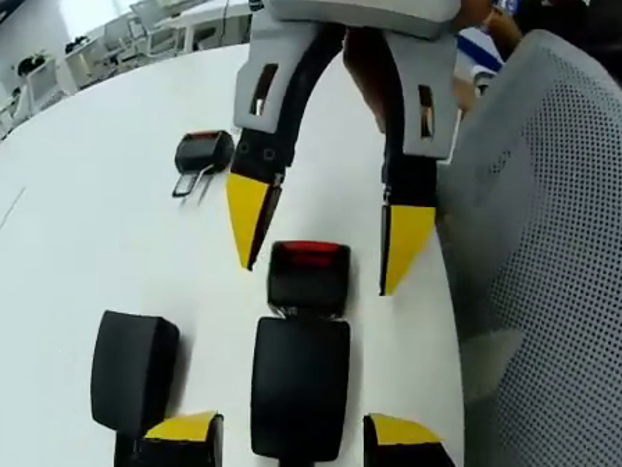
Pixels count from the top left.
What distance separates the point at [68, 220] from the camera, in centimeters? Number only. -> 24.3
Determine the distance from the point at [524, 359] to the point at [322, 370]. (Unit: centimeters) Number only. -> 12.6
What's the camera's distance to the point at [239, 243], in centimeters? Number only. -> 15.8
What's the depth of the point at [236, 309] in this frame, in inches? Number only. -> 7.4
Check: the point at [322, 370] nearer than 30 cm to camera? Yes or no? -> Yes
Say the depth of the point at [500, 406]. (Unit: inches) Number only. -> 5.4
